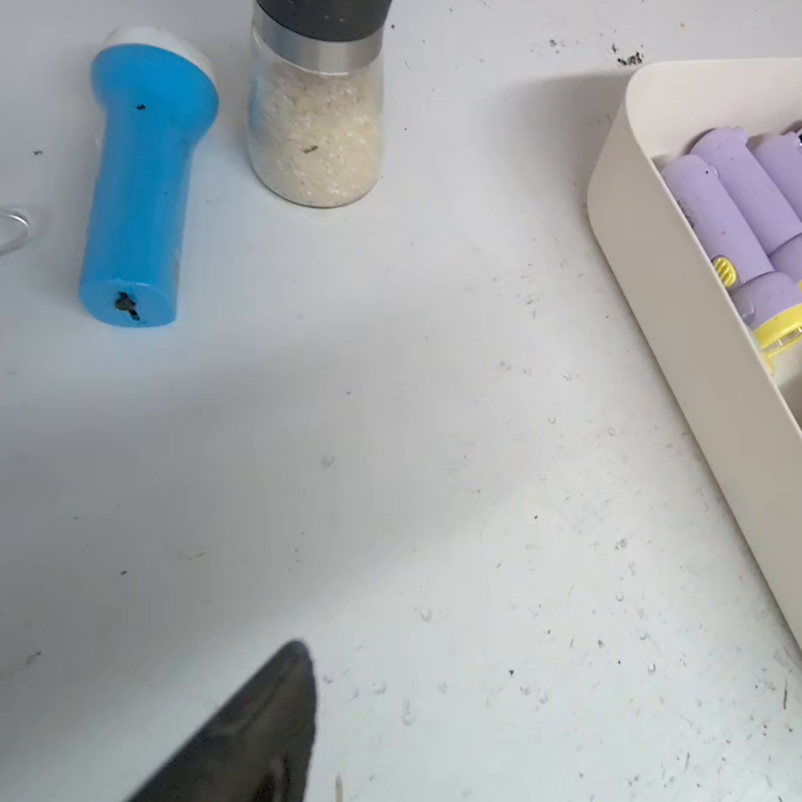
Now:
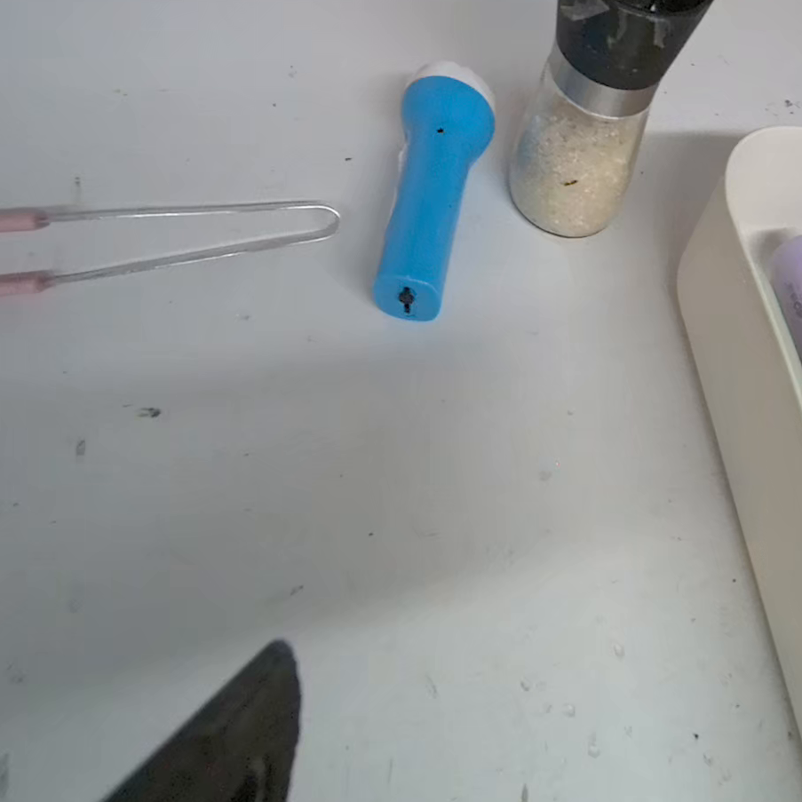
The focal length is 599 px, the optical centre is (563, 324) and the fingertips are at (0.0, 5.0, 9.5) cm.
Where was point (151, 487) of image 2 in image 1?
out of view
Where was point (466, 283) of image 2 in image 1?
[210, 275]
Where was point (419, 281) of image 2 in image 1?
[136, 284]
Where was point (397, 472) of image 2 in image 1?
[150, 497]
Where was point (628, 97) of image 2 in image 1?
[349, 49]
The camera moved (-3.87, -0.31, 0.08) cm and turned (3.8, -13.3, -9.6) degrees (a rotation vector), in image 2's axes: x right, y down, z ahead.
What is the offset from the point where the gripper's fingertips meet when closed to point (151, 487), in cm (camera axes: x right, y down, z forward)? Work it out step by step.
Match in image 1: out of view, so can't triangulate
Depth ≈ 22.0 cm
Right of the camera ≈ -15.2 cm
Down from the camera ≈ 5.6 cm
Offset = (right, down, depth) - fingertips = (-15.2, 5.6, 22.0) - (0.0, 5.0, 9.5) = (-15.2, 0.6, 12.5) cm
Between the fingers? no
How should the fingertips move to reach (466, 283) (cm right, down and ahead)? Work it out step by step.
Match in image 1: (210, 275)
Lens distortion: small
Without the rotation = (210, 275) rotated by (-3.8, 13.3, 9.6) degrees = (387, 276)
Shift in x = 387 - 466 = -79 px
Pixels from centre = 387 - 563 = -176 px
Depth = (focal length × move right - pixels from centre × move ahead) / shift = (599 × (-3.87) - (-176) × 0.08) / (-79) = (-2318.13 - (-14.08)) / (-79) = -2304.05 / (-79) = 29.2 cm
Right of the camera ≈ -4.7 cm
Down from the camera ≈ -1.8 cm
Offset = (right, down, depth) - fingertips = (-4.7, -1.8, 29.2) - (0.0, 5.0, 9.5) = (-4.7, -6.8, 19.7) cm
Between the fingers? no
